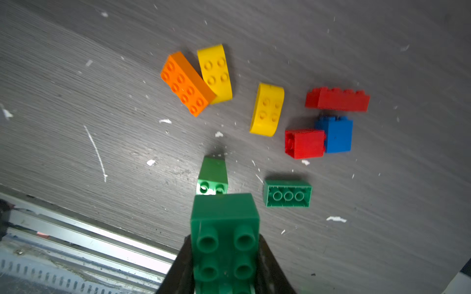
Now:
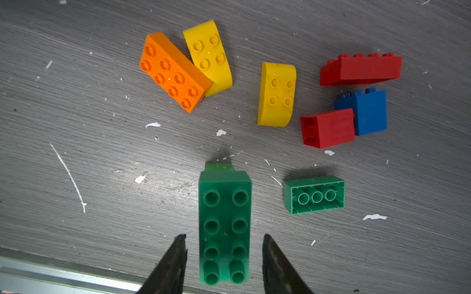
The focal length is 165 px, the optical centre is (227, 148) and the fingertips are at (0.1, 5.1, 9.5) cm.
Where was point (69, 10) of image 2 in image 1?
[108, 22]
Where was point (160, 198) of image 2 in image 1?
[165, 179]
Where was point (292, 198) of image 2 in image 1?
[268, 194]
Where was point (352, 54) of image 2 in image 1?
[331, 87]
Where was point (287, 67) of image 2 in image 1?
[278, 90]
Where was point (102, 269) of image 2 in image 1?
[114, 227]
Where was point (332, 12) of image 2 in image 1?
[322, 48]
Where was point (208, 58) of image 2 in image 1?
[215, 76]
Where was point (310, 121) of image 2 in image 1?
[290, 136]
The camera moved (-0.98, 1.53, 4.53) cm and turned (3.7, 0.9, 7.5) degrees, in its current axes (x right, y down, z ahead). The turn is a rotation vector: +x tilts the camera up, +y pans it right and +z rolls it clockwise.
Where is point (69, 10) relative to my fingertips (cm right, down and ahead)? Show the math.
In image 1: (108, 22)
Lens distortion: small
With the camera's turn undone = (108, 22) rotated by (-3.7, -0.9, -7.5) degrees = (95, 53)
Shift in y = 53 - 10 = 43 px
Pixels from centre = 53 - 148 = -95 px
Depth = (focal length * move down - pixels from centre * move ahead) / shift = (165 * 1.53 - (-95) * 4.53) / 43 = (252.45 - (-430.35)) / 43 = 682.8 / 43 = 15.9 cm
Right of the camera: about -15.2 cm
Down from the camera: about -12.5 cm
Offset = (right, down, depth) - fingertips = (-15.2, -12.5, 15.9) - (0.1, 5.1, 9.5) = (-15.3, -17.6, 6.4) cm
Is that point where the fingertips would close? no
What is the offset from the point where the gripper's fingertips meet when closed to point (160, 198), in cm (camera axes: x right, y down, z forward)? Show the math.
In image 1: (165, 179)
Lens distortion: small
With the camera's turn undone = (165, 179) rotated by (-3.7, -0.9, -7.5) degrees = (166, 199)
Shift in x = 166 - 160 = 6 px, too small to triangulate
Depth: about 19.4 cm
Right of the camera: about -7.8 cm
Down from the camera: about 5.5 cm
Offset = (right, down, depth) - fingertips = (-7.8, 5.5, 19.4) - (0.1, 5.1, 9.5) = (-7.9, 0.4, 9.9) cm
Is that point where the fingertips would close? no
